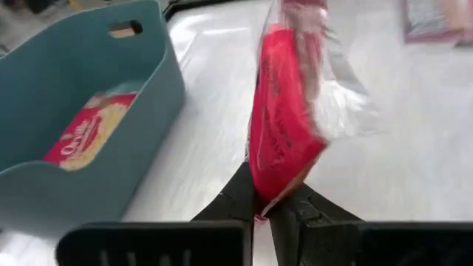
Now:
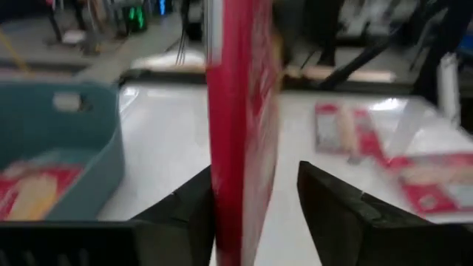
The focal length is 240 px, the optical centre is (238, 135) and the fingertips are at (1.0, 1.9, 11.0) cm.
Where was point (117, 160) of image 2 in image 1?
[175, 79]
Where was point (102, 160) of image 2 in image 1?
[156, 76]
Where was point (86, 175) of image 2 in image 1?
[143, 92]
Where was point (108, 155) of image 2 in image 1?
[161, 71]
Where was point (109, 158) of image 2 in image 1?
[164, 74]
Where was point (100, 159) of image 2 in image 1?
[154, 75]
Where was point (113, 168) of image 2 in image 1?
[172, 87]
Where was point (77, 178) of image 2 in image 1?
[136, 96]
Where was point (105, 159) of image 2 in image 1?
[159, 75]
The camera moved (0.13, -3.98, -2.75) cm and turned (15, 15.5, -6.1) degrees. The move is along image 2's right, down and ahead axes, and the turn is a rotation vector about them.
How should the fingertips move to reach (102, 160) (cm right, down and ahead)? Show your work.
Match in image 1: (156, 76)
Lens distortion: small
Corrected for the turn = (156, 76) rotated by (-15, -15.5, 6.1) degrees = (83, 124)
Parallax in y = 124 - 160 = -36 px
Pixels from centre = 124 - 135 = -11 px
Depth = (focal length · move down - pixels from centre · move ahead) / parallax = (240 · (-3.98) - (-11) · (-2.75)) / (-36) = (-955.2 - 30.25) / (-36) = -985.45 / (-36) = 27.4 cm
Right of the camera ≈ -15.7 cm
Down from the camera ≈ 2.9 cm
Offset = (right, down, depth) - fingertips = (-15.7, 2.9, 27.4) - (1.0, 1.9, 11.0) = (-16.7, 1.0, 16.4) cm
Would closing now pinch that exact spot? no
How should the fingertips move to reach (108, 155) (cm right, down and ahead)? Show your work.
Match in image 1: (161, 71)
Lens distortion: small
Corrected for the turn = (161, 71) rotated by (-15, -15.5, 6.1) degrees = (90, 119)
Parallax in y = 119 - 155 = -36 px
Pixels from centre = 119 - 135 = -16 px
Depth = (focal length · move down - pixels from centre · move ahead) / parallax = (240 · (-3.98) - (-16) · (-2.75)) / (-36) = (-955.2 - 44) / (-36) = -999.2 / (-36) = 27.8 cm
Right of the camera = (x - centre x) · depth / focal length = (108 - 238) · 27.8 / 240 = -15.1 cm
Down from the camera = (y - centre y) · depth / focal length = (155 - 135) · 27.8 / 240 = 2.3 cm
Offset = (right, down, depth) - fingertips = (-15.1, 2.3, 27.8) - (1.0, 1.9, 11.0) = (-16.1, 0.4, 16.8) cm
Would closing now pinch that exact spot? no
